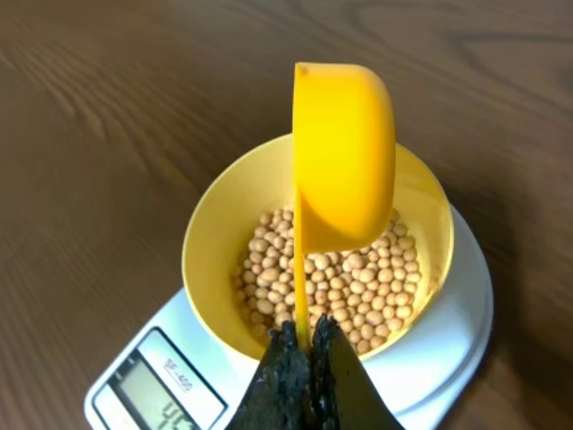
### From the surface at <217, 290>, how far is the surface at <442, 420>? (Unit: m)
~0.127 m

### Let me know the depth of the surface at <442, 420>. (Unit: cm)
~20.7 cm

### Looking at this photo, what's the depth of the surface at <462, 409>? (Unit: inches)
~8.2 in

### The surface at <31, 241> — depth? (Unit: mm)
~346 mm

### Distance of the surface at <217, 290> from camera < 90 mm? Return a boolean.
false

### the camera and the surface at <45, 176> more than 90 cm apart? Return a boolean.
false

